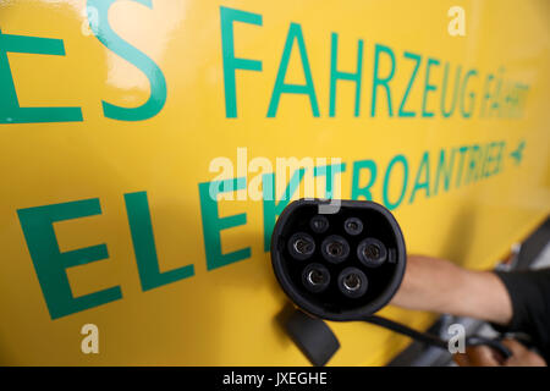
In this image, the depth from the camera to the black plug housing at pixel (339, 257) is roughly 164 mm.
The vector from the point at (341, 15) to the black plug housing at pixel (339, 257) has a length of 170 mm.
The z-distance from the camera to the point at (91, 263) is 171 mm.
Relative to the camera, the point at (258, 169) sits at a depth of 211 mm.
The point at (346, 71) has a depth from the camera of 233 mm.
